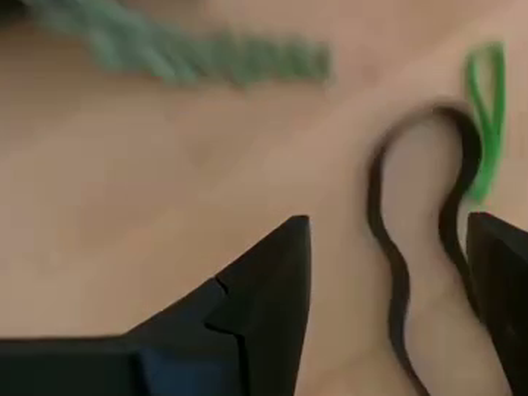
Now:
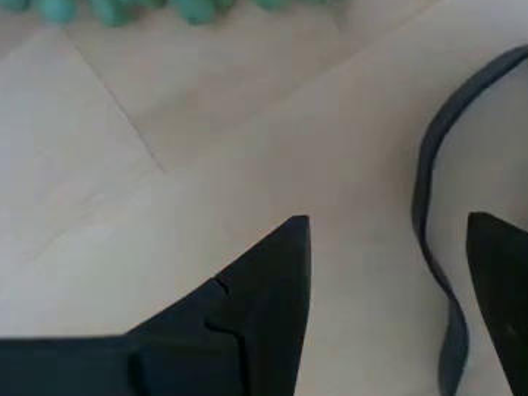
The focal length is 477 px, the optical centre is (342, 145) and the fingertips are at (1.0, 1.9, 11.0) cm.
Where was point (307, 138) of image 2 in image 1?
[299, 165]
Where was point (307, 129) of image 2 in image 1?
[299, 159]
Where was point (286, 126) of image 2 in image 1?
[286, 157]
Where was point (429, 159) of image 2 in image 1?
[376, 172]
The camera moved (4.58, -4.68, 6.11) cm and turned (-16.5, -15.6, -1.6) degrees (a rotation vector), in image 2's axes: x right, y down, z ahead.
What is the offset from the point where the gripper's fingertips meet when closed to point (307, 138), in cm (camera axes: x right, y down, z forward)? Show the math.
Match in image 1: (299, 165)
Lens distortion: small
Corrected for the turn = (299, 165) rotated by (16.5, 15.6, 1.6) degrees = (433, 24)
Shift in x = 433 - 307 = 126 px
Pixels from centre = 433 - 342 = 91 px
Depth = (focal length * move right - pixels from centre * move ahead) / shift = (477 * 4.58 - 91 * 6.11) / 126 = (2184.66 - 556.01) / 126 = 1628.65 / 126 = 12.9 cm
Right of the camera = (x - centre x) * depth / focal length = (307 - 342) * 12.9 / 477 = -0.9 cm
Down from the camera = (y - centre y) * depth / focal length = (138 - 145) * 12.9 / 477 = -0.2 cm
Offset = (right, down, depth) - fingertips = (-0.9, -0.2, 12.9) - (1.0, 1.9, 11.0) = (-1.9, -2.1, 1.9) cm
Between the fingers? no
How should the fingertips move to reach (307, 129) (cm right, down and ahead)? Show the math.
Match in image 1: (299, 159)
Lens distortion: small
Corrected for the turn = (299, 159) rotated by (16.5, 15.6, 1.6) degrees = (433, 18)
Shift in x = 433 - 307 = 126 px
Pixels from centre = 433 - 342 = 91 px
Depth = (focal length * move right - pixels from centre * move ahead) / shift = (477 * 4.58 - 91 * 6.11) / 126 = (2184.66 - 556.01) / 126 = 1628.65 / 126 = 12.9 cm
Right of the camera = (x - centre x) * depth / focal length = (307 - 342) * 12.9 / 477 = -0.9 cm
Down from the camera = (y - centre y) * depth / focal length = (129 - 145) * 12.9 / 477 = -0.4 cm
Offset = (right, down, depth) - fingertips = (-0.9, -0.4, 12.9) - (1.0, 1.9, 11.0) = (-1.9, -2.3, 1.9) cm
Between the fingers? no
